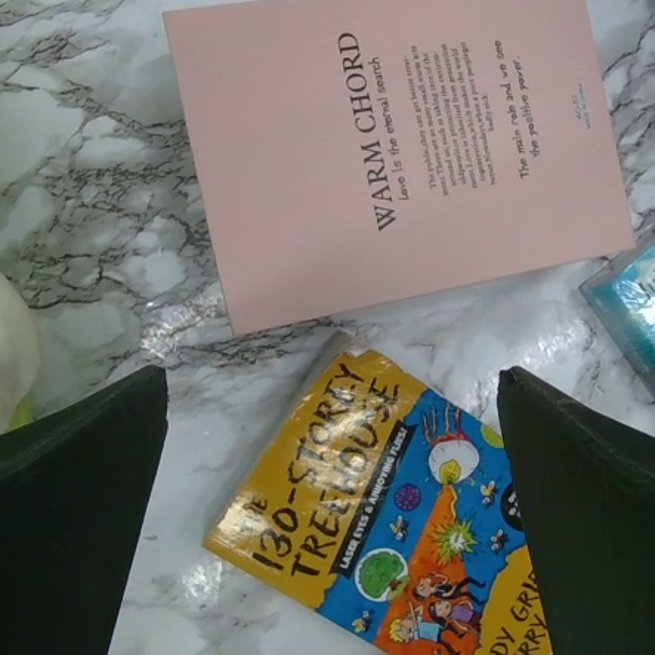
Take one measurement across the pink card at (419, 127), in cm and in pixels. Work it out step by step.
Physical size ≈ 21.5 cm
Opposite edges: (199, 174), (602, 89)
Size in pixels = √((602 − 199)² + (174 − 89)²) = 412 px
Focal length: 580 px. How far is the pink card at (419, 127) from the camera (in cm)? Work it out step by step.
Distance = focal length × physical size / size in pixels = 580 × 21.5 / 412 = 30.3 cm
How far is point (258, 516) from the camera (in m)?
0.29
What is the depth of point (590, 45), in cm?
30.7
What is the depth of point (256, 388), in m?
0.31
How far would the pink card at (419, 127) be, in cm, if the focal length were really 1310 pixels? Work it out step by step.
Distance = focal length × physical size / size in pixels = 1310 × 21.5 / 412 = 68.4 cm
